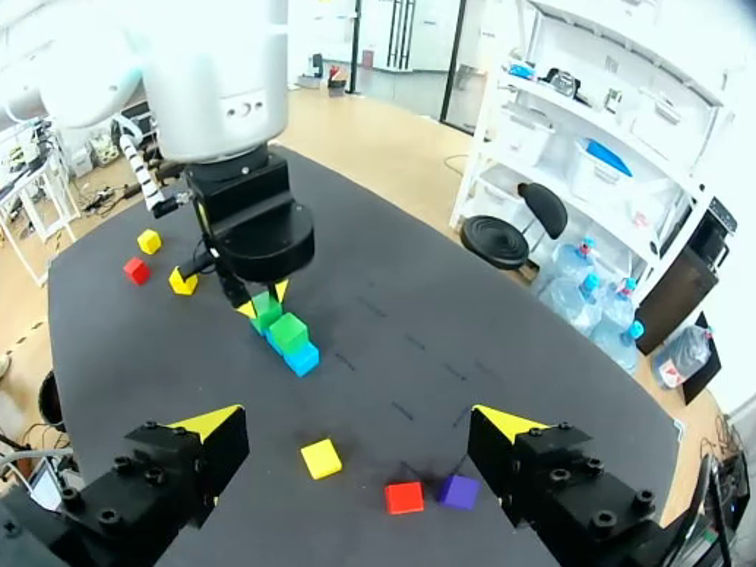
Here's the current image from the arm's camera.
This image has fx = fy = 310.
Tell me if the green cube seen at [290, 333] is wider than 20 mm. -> Yes.
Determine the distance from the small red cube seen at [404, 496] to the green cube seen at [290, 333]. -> 200 mm.
